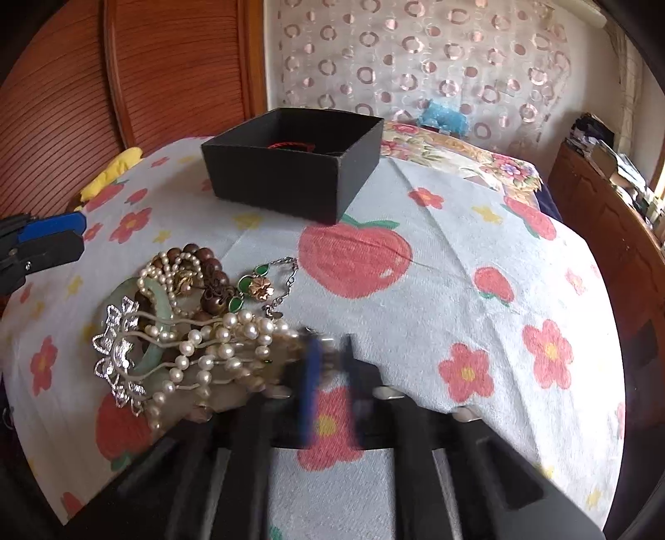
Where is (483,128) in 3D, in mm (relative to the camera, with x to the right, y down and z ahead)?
(1127, -1125, 1405)

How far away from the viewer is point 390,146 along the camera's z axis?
977 mm

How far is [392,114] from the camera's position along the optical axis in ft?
5.423

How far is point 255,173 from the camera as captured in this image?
17.7cm

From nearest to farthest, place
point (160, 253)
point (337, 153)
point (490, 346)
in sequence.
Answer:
point (490, 346) < point (160, 253) < point (337, 153)

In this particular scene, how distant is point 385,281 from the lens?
0.158 meters

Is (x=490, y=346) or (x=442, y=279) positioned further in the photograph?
(x=442, y=279)

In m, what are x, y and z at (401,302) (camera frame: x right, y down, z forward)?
(0.041, 0.013, 0.147)

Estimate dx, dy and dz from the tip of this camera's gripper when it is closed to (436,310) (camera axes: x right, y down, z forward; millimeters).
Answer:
(62, -18, 15)

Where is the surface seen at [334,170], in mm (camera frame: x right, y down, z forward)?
(2, -69, 152)

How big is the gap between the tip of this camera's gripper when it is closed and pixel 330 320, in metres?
0.018

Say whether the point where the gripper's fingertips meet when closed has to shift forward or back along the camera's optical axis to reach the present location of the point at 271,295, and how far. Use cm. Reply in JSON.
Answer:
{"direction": "forward", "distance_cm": 1.9}

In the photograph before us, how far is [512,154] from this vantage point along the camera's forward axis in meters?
1.417

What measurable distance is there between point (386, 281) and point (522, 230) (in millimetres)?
168

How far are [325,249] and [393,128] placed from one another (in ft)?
4.048

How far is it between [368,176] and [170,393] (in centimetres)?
23.2

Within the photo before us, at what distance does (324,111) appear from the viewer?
23.2 centimetres

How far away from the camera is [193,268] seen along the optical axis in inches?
5.90

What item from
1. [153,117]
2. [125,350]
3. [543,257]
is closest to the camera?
[125,350]

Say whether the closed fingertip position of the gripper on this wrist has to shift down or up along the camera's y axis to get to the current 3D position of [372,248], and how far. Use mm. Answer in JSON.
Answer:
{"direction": "up", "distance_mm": 58}

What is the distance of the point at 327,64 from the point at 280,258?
83.54 inches

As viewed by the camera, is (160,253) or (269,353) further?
(160,253)

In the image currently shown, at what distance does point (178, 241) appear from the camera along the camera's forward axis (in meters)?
0.181

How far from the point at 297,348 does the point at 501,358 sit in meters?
0.117

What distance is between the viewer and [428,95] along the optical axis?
56.40 inches

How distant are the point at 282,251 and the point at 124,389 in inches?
5.24

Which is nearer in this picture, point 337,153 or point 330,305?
point 330,305
